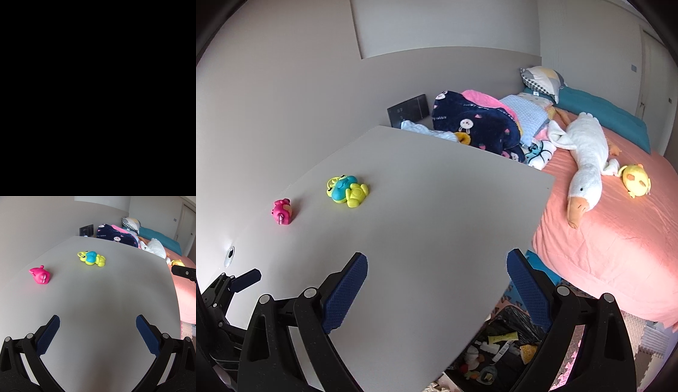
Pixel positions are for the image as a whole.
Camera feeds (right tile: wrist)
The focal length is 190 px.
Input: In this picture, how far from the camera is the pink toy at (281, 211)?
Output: It's about 0.243 m away.
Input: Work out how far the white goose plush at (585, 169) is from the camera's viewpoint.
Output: Looks like 0.542 m.
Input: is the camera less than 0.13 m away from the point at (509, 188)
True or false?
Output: false
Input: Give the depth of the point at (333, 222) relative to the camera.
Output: Estimated at 0.254 m.
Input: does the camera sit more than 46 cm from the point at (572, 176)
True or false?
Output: true
